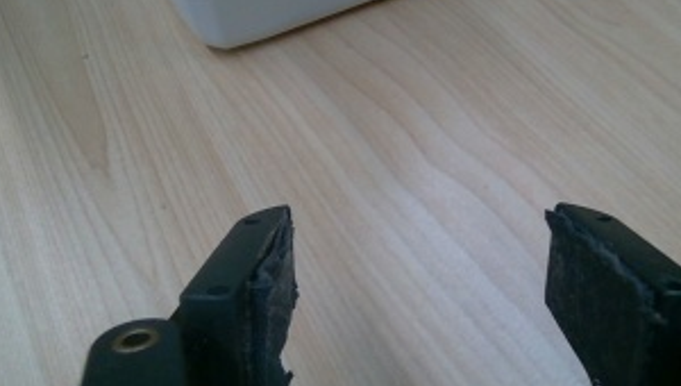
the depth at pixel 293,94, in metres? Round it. About 0.21 metres.
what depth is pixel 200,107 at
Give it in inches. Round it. The camera is 8 inches from pixel 200,107.
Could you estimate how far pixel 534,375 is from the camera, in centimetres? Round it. Somewhere near 15 centimetres.
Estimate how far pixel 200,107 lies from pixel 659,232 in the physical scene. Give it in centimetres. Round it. ~19 centimetres
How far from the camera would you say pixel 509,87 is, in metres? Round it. Maybe 0.21 metres.
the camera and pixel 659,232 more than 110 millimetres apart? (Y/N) Y.
